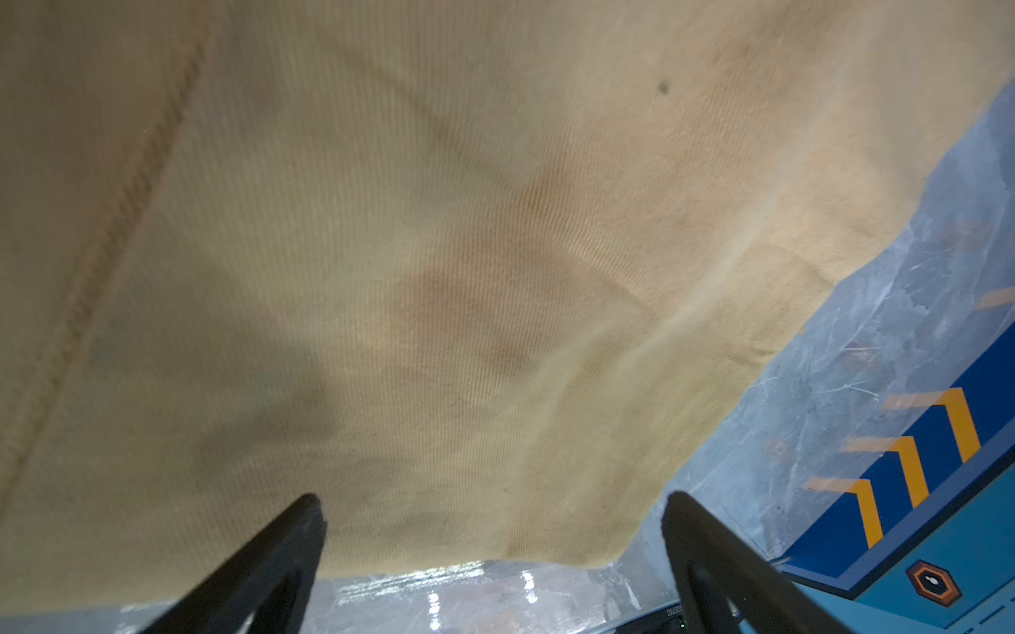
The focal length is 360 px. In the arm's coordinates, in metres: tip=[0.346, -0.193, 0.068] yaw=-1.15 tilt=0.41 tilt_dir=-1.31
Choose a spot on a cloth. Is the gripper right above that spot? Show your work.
Cloth: pixel (414, 260)
Going straight down, the gripper lands at: (452, 405)
Gap right in the image ≈ -0.007 m
Gap up in the image ≈ 0.053 m
Image right, in the arm's axes = (cos(yaw), sin(yaw)) = (cos(-1.15), sin(-1.15)) = (0.408, -0.913)
Image up, in the arm's axes = (-sin(yaw), cos(yaw)) = (0.913, 0.408)
Move = gap right × image right + gap up × image up = -0.007 × (0.408, -0.913) + 0.053 × (0.913, 0.408) = (0.046, 0.028) m
New position = tip + move = (0.346, -0.193) + (0.046, 0.028) = (0.392, -0.165) m
Distance to move = √(0.046² + 0.028²) = 0.054 m
Lined up (within 0.02 m)? 0.054 ≥ 0.02, so no
